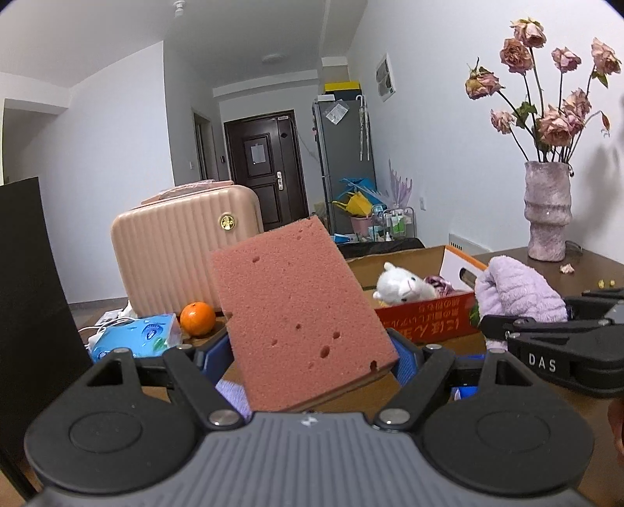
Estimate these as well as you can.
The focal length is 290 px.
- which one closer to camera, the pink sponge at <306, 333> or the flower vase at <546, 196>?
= pink sponge
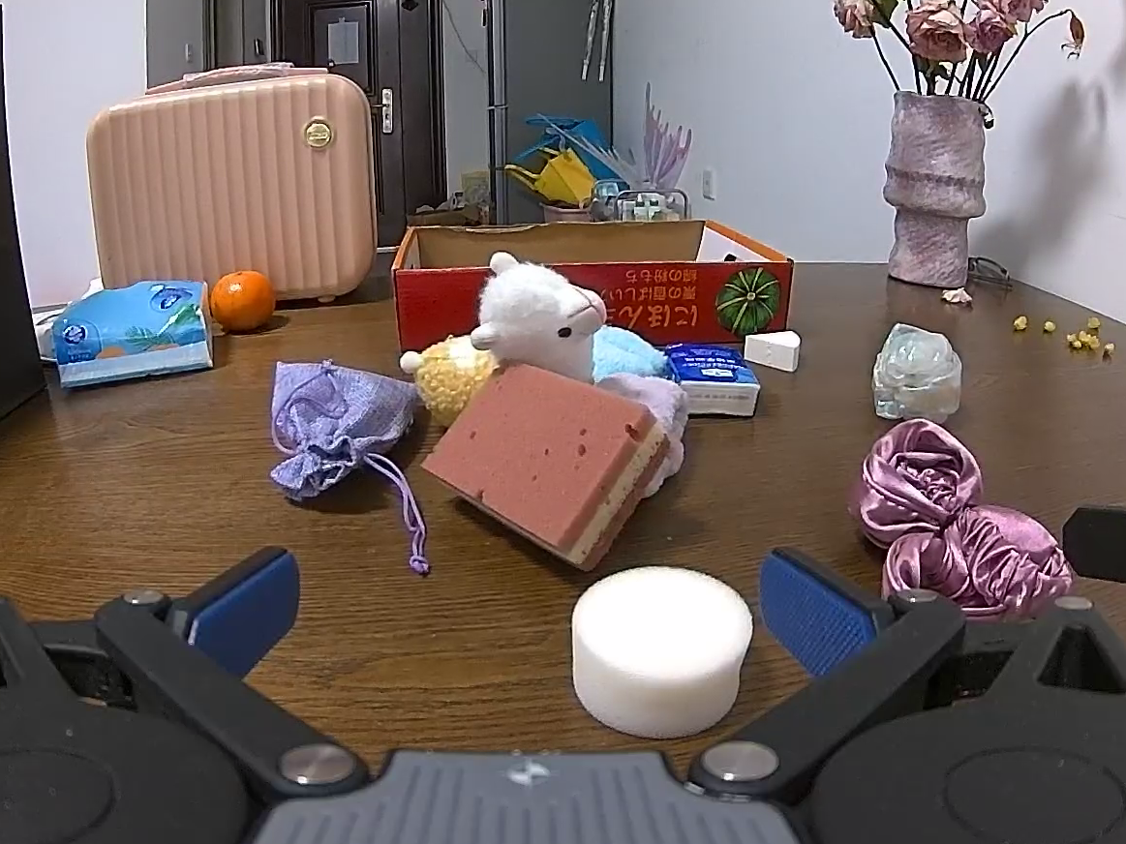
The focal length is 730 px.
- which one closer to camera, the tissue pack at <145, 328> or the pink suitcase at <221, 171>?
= tissue pack
